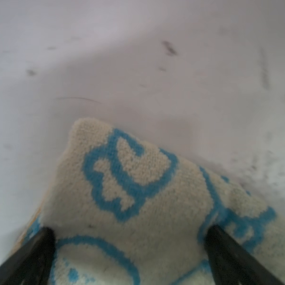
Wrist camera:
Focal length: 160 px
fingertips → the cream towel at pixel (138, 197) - 2.2 centimetres
